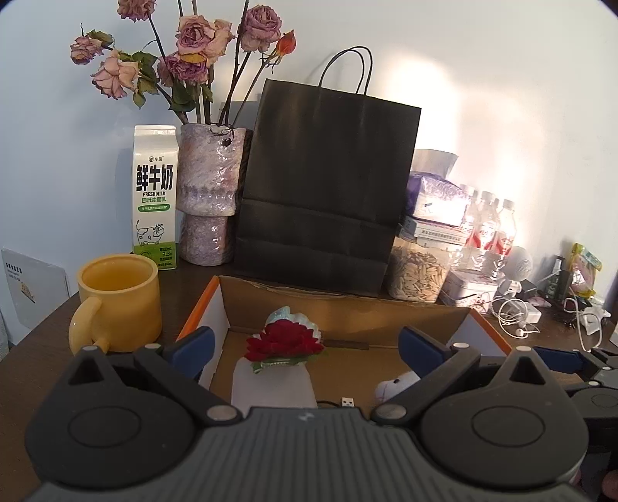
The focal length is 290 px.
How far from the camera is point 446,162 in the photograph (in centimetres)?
41.5

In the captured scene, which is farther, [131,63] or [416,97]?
[416,97]

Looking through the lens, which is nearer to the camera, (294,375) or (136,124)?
(294,375)

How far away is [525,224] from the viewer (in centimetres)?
56.6

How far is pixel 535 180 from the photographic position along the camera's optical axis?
527mm

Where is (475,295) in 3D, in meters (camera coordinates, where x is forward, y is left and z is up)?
(0.474, -0.317, -0.072)

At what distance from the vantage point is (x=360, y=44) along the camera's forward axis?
443 mm

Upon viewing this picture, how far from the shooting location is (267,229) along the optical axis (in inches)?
18.40

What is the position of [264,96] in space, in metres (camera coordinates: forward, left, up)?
(0.400, 0.067, 0.253)

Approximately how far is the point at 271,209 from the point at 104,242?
47.1 centimetres

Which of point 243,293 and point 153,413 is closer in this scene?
point 153,413

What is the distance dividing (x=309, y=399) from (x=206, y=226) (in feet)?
1.17

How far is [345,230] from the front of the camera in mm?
463

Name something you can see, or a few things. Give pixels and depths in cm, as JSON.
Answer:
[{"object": "yellow mug", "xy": [120, 301], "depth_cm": 23.2}, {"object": "open cardboard box", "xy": [348, 309], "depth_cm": 33.1}, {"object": "white pouch", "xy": [272, 386], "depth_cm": 20.5}, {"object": "milk carton", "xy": [155, 197], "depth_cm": 39.2}, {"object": "red rose ornament", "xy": [284, 342], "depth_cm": 21.7}, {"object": "black paper bag", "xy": [325, 182], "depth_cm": 44.2}]

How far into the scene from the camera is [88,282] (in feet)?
0.82

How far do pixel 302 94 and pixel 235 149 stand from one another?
13.9 cm

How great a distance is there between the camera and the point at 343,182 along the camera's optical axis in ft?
1.44

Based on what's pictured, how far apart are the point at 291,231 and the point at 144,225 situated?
238 mm
